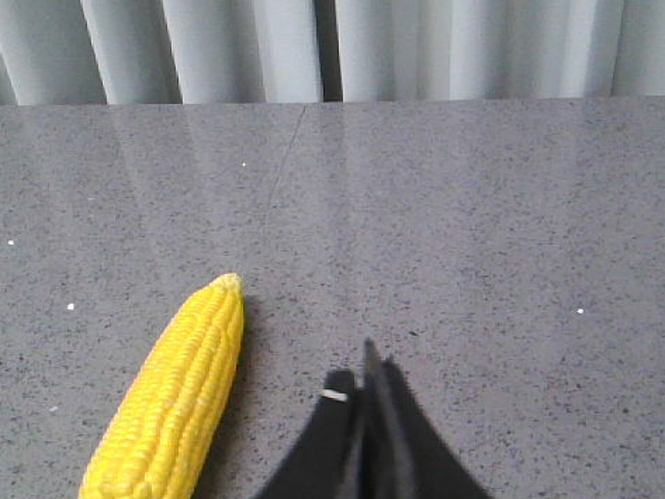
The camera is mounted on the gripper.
Is the point at (135, 412) more in the foreground than the point at (315, 44)?
A. Yes
B. No

A

What's nearer the camera in this picture, the point at (208, 151) or the point at (627, 364)?
A. the point at (627, 364)
B. the point at (208, 151)

A

Straight-line distance, the point at (346, 83) to the point at (315, 44)?
A. 7.6 centimeters
B. 5.2 centimeters

B

the point at (4, 293) vs the point at (654, 145), which is further away
A. the point at (654, 145)
B. the point at (4, 293)

A

